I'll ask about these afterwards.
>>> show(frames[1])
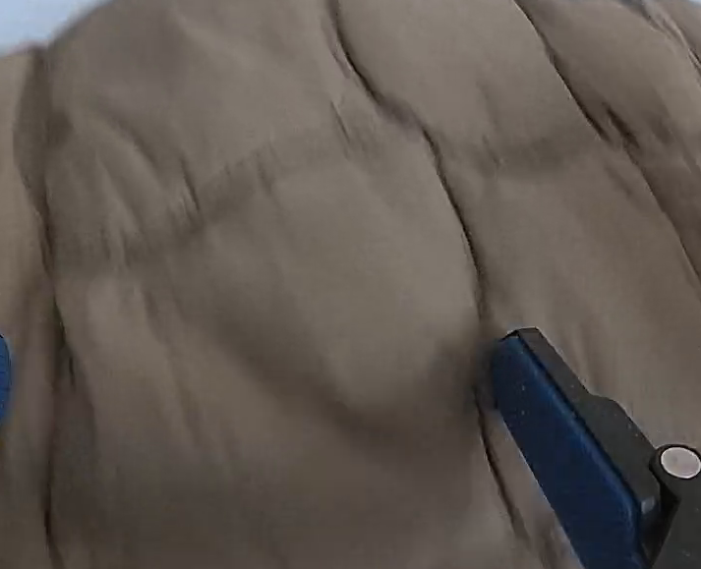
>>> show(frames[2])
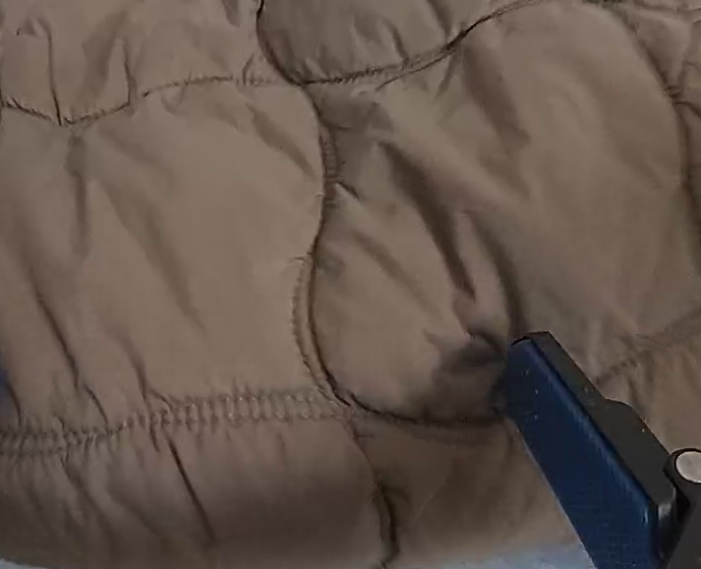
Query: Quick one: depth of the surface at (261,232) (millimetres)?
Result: 127
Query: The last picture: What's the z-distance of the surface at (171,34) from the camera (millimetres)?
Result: 166
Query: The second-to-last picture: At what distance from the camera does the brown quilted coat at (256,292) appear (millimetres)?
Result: 119
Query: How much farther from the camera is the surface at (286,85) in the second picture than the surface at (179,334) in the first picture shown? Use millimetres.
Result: 42
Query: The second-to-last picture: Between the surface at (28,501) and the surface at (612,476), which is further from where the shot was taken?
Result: surface at (28,501)
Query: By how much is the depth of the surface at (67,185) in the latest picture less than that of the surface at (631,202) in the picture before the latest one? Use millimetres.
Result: 29
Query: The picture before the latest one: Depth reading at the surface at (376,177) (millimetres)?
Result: 139
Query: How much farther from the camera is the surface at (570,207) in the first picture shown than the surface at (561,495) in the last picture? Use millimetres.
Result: 54
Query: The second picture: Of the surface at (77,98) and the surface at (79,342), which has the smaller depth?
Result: surface at (79,342)
